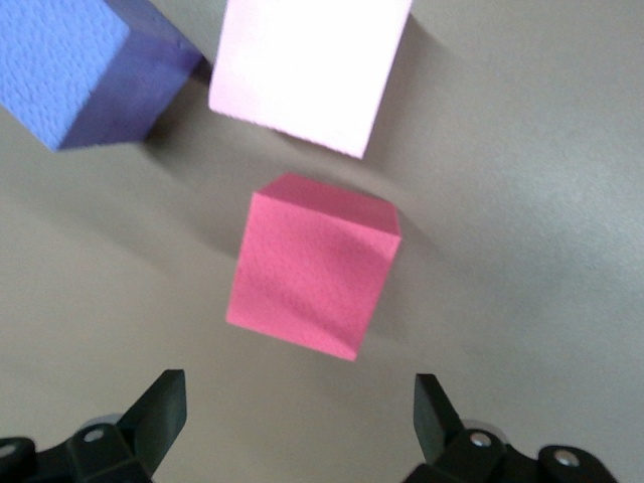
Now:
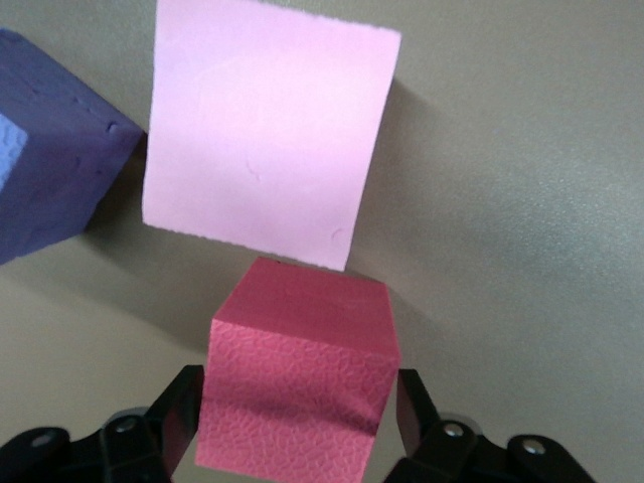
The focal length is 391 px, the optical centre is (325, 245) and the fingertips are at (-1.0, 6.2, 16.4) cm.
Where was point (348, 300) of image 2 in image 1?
[362, 204]
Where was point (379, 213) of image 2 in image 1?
[393, 140]
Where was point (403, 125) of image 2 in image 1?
[419, 62]
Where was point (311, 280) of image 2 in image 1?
[332, 190]
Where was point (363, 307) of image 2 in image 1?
[374, 209]
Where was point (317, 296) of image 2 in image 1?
[336, 197]
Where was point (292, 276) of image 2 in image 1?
[316, 186]
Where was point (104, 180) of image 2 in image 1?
[167, 93]
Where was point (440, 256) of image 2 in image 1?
[443, 185]
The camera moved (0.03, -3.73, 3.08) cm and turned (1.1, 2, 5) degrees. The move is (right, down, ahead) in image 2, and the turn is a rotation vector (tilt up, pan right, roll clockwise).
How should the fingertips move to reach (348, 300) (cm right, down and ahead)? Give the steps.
Same point in image 1: (362, 204)
Lens distortion: small
Corrected for the turn = (362, 204) rotated by (-1.1, -2, -5) degrees = (345, 209)
Parallax in y = 209 - 300 = -91 px
Pixels from centre = 209 - 245 = -36 px
Depth = (focal length * move down - pixels from centre * move ahead) / parallax = (391 * (-3.73) - (-36) * 3.08) / (-91) = (-1458.43 - (-110.88)) / (-91) = -1347.55 / (-91) = 14.8 cm
Right of the camera = (x - centre x) * depth / focal length = (348 - 325) * 14.8 / 391 = 0.9 cm
Down from the camera = (y - centre y) * depth / focal length = (300 - 245) * 14.8 / 391 = 2.1 cm
From the fingertips = (right, down, depth) - fingertips = (0.9, 2.1, 14.8) - (-1.0, 6.2, 16.4) = (1.9, -4.1, -1.6) cm
Would closing now pinch that exact spot? no
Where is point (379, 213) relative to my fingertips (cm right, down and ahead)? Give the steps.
Same point in image 1: (393, 140)
Lens distortion: small
Corrected for the turn = (393, 140) rotated by (-1.1, -2, -5) degrees = (370, 144)
Parallax in y = 144 - 213 = -69 px
Pixels from centre = 144 - 245 = -101 px
Depth = (focal length * move down - pixels from centre * move ahead) / parallax = (391 * (-3.73) - (-101) * 3.08) / (-69) = (-1458.43 - (-311.08)) / (-69) = -1147.35 / (-69) = 16.6 cm
Right of the camera = (x - centre x) * depth / focal length = (379 - 325) * 16.6 / 391 = 2.3 cm
Down from the camera = (y - centre y) * depth / focal length = (213 - 245) * 16.6 / 391 = -1.4 cm
From the fingertips = (right, down, depth) - fingertips = (2.3, -1.4, 16.6) - (-1.0, 6.2, 16.4) = (3.3, -7.6, 0.2) cm
Would closing now pinch that exact spot? no
